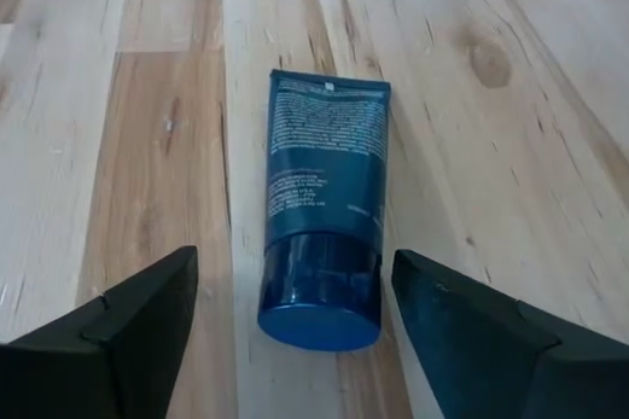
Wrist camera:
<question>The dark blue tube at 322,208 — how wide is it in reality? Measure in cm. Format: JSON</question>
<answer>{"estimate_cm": 3.1}</answer>
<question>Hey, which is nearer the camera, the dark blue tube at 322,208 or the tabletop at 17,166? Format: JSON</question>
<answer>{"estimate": "dark blue tube"}</answer>
